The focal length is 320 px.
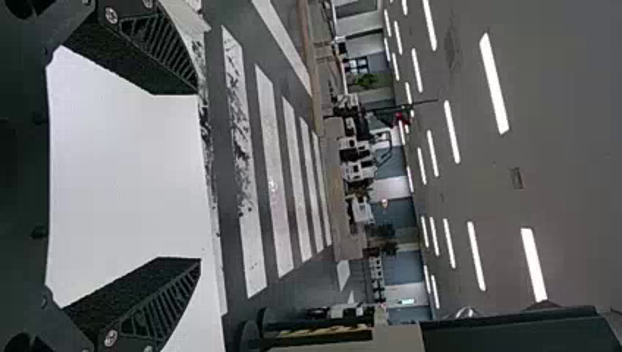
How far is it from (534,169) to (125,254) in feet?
12.641

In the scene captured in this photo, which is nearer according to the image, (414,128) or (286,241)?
(286,241)

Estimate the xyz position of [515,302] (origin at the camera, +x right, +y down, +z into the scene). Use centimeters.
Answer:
(275.8, 177.5, 436.4)

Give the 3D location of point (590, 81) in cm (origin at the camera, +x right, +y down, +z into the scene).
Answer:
(202.2, -68.8, 232.8)

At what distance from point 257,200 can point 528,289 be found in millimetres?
3495

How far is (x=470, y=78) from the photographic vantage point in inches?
192.52

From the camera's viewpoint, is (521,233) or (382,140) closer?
(521,233)

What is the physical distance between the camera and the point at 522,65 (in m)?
3.230

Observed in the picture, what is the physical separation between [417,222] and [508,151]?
11114 mm

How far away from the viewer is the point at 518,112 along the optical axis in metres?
3.461

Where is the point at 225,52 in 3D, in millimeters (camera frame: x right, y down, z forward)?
(-770, -1040, 2692)

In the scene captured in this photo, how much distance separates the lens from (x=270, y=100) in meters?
3.753

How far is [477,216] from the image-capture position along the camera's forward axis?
551.5cm

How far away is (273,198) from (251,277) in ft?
3.238

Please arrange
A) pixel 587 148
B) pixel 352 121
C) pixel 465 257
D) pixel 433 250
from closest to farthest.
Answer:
pixel 587 148, pixel 465 257, pixel 352 121, pixel 433 250

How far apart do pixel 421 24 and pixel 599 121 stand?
6468 mm

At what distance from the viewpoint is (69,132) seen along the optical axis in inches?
14.04

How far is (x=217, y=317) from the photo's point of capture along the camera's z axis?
58.9cm

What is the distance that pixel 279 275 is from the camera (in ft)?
10.322

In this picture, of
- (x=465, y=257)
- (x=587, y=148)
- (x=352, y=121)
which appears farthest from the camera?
(x=352, y=121)

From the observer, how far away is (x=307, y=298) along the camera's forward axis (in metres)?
4.022

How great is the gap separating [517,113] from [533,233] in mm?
1358

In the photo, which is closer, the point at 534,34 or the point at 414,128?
the point at 534,34
